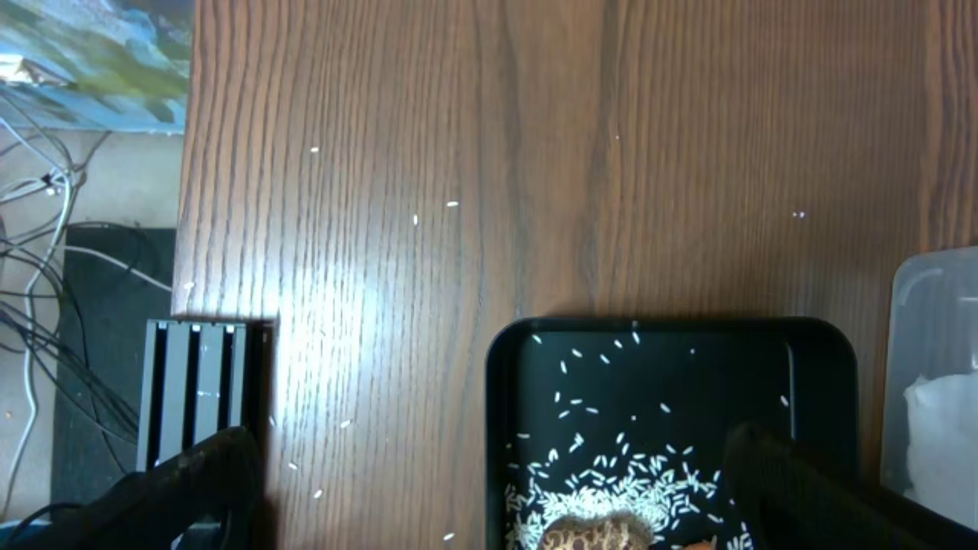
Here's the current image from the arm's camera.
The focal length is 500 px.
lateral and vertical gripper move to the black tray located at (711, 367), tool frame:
0.127 m to the right, then 0.101 m down
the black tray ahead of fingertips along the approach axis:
0.164 m
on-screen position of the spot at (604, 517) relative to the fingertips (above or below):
below
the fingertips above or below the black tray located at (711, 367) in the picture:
below
